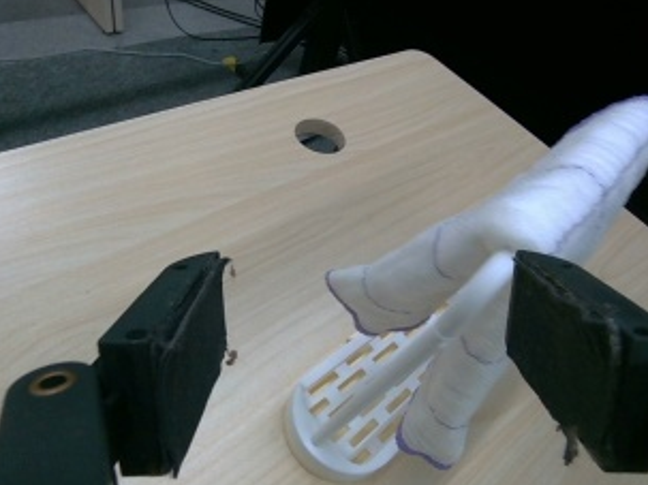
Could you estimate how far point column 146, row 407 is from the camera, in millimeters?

67

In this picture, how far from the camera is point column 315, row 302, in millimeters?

324

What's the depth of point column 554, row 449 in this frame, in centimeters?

30

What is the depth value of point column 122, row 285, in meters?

0.30

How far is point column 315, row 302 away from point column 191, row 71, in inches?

53

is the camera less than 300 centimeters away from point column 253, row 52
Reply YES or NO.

YES.

